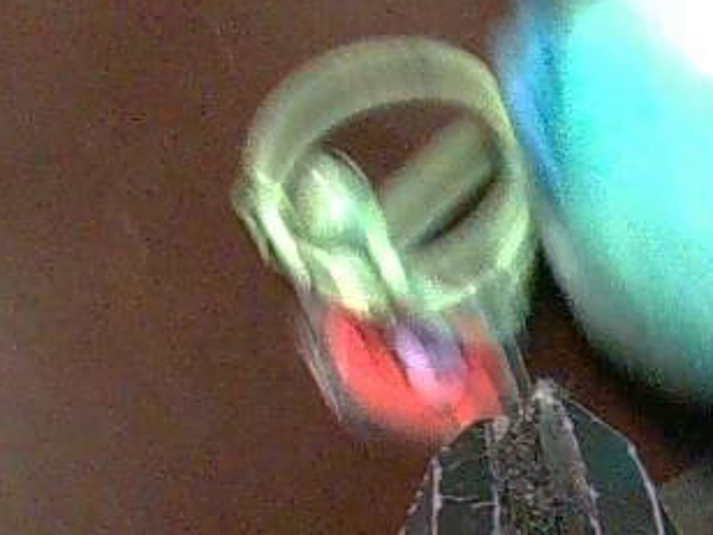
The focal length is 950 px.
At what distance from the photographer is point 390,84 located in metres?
0.166

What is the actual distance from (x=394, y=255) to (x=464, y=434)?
5.5cm

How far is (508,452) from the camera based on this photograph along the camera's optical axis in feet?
0.296

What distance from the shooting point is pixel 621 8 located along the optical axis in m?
0.147

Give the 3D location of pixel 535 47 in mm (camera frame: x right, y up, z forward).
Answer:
(30, 37, 158)

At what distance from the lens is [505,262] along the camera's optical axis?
0.496 feet

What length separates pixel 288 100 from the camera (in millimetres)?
160

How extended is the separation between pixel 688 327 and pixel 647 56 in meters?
0.041

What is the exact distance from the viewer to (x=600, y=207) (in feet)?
0.463

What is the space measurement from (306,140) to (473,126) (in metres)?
0.030

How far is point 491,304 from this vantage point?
14.6 cm

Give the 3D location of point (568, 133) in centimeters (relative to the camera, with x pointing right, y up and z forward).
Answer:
(3.3, 2.1, 14.7)

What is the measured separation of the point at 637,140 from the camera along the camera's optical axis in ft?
0.452

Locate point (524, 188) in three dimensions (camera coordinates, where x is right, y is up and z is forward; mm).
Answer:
(28, 13, 156)

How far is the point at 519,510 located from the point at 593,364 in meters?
0.070

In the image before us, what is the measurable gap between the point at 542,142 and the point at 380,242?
0.100 ft

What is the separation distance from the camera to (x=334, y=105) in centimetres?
16.1

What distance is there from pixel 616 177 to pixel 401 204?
35 millimetres
